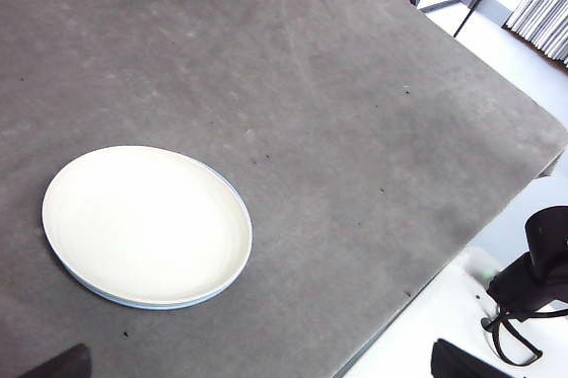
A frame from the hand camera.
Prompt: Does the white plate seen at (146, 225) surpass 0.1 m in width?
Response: yes

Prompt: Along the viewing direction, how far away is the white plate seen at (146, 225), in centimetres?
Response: I'd say 48.5 cm.

